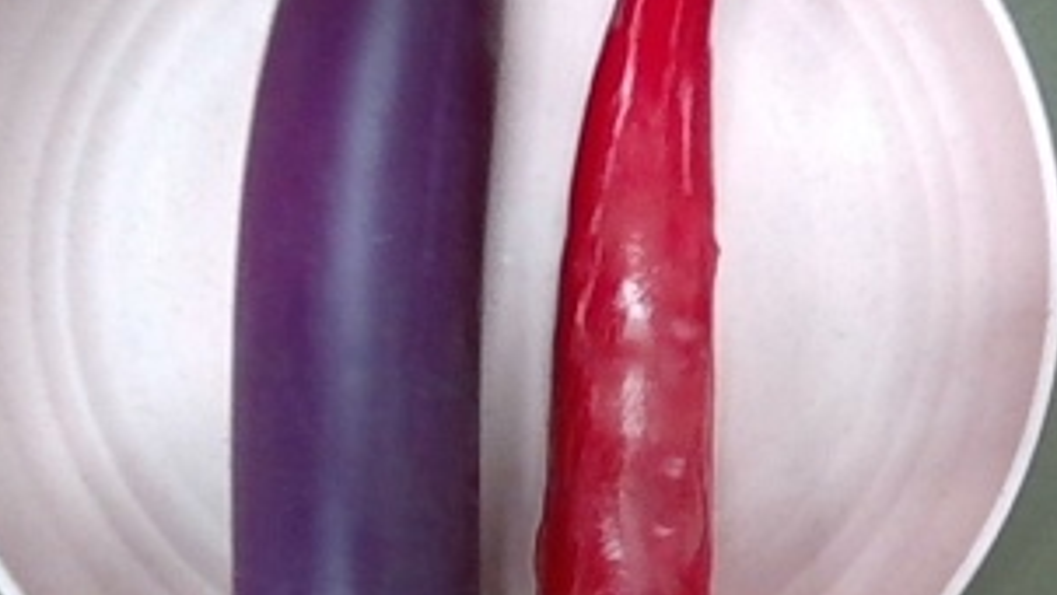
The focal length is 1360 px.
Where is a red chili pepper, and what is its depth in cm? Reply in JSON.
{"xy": [628, 393], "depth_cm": 22.7}
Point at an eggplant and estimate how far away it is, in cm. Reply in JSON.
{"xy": [372, 106], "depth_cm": 19.9}
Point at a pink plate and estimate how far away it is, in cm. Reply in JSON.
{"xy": [78, 131], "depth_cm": 23.4}
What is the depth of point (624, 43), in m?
0.23
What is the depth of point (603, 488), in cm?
22.5
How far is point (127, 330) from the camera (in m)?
0.24
